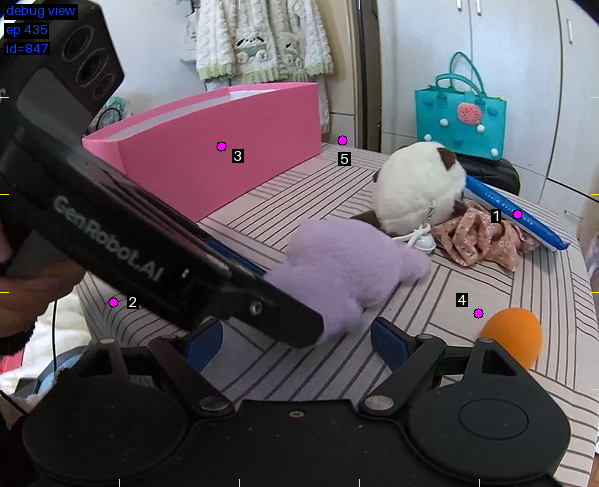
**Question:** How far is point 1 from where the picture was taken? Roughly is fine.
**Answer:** 177 millimetres from the camera.

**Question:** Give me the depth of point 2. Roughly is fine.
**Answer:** 187 millimetres.

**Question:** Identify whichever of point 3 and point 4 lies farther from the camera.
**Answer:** Point 3 is further away.

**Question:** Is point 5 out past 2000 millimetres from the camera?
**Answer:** no

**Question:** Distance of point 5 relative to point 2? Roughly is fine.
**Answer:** They're about 1295 millimetres apart.

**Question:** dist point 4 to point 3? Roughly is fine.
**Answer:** About 270 millimetres, straight-line.

